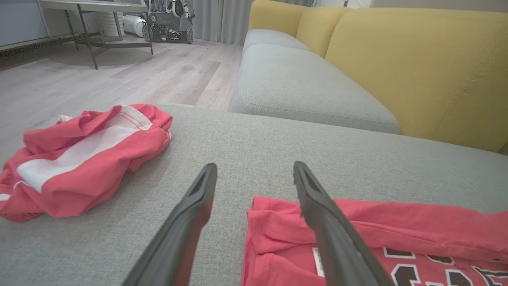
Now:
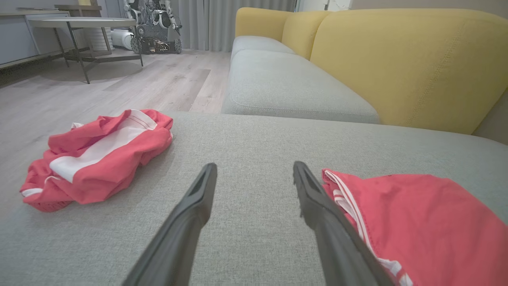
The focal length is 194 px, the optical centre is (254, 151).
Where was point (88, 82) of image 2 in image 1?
[96, 67]
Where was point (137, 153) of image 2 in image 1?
[123, 159]
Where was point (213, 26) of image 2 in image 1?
[227, 18]
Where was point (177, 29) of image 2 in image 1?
[190, 18]
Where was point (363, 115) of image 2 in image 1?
[382, 123]
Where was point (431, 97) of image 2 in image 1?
[460, 109]
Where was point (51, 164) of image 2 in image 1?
[19, 169]
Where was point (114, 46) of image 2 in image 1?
[125, 32]
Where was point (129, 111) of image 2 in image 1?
[119, 107]
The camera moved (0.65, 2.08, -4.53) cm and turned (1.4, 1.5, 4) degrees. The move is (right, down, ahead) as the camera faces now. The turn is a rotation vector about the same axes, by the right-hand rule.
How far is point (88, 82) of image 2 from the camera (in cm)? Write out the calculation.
Same point in image 1: (96, 67)
Lens distortion: too large to triangulate
Depth by eye ≈ 154.7 cm
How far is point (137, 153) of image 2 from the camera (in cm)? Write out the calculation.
Same point in image 1: (123, 159)
Lens distortion: small
Without the rotation = (123, 159) rotated by (-1.4, -1.5, -4) degrees = (116, 173)
Shift in x = 116 − 137 = -21 px
Pixels from centre = 116 − 254 = -138 px
Depth = (focal length × move right − pixels from centre × move ahead) / shift = (194 × 0.65 − (-138) × (-4.53)) / (-21) = (126.1 − 625.14) / (-21) = -499.04 / (-21) = 23.8 cm
